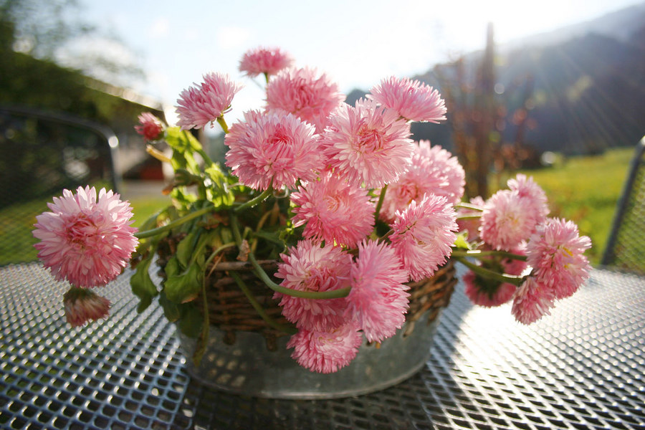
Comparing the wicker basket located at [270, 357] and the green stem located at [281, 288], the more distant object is the wicker basket.
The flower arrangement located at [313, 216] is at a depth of 0.316 m.
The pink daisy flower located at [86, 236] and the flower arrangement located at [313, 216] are 0.138 m apart.
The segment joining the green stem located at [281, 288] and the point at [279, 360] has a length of 0.103 m.
